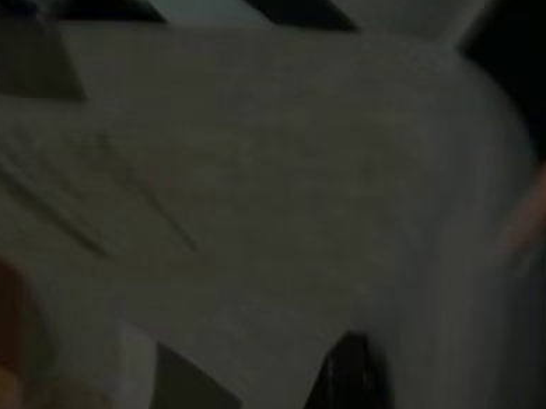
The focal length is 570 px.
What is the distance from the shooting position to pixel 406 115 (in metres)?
0.09

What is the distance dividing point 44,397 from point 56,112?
0.10 metres

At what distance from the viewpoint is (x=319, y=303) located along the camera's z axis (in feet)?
0.37

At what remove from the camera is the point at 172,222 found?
0.412ft

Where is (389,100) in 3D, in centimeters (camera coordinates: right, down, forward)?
(1.9, -1.7, 9.3)

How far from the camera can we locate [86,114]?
0.416ft

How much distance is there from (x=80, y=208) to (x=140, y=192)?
0.076 feet

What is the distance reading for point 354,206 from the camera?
0.340 ft

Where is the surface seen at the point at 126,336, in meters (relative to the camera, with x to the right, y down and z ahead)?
(-0.045, 0.042, 0.177)

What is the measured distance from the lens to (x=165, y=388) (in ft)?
0.49

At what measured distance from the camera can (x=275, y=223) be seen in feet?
0.36

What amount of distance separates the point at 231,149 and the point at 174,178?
0.056 feet

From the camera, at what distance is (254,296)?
4.79 inches

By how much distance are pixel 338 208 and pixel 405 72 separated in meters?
0.03

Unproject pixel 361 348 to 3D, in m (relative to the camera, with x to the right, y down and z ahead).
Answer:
(0.014, 0.023, 0.086)

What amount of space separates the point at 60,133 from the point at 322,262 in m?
0.07

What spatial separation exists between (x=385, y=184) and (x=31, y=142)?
0.285 ft

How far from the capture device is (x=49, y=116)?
0.437 feet
